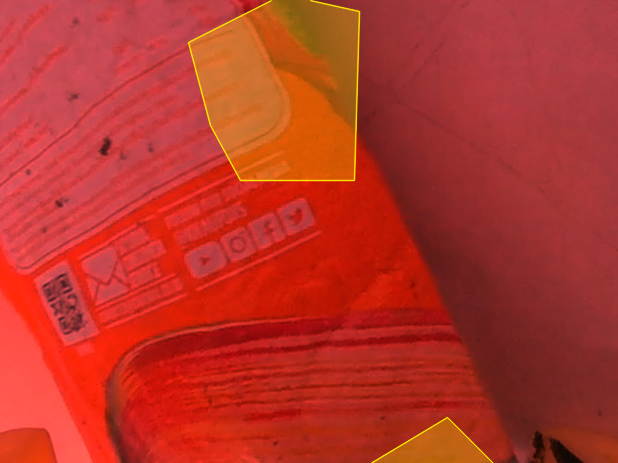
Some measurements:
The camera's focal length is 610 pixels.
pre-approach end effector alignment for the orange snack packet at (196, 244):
1 centimetre left and 4 centimetres up
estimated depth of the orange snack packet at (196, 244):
7 centimetres
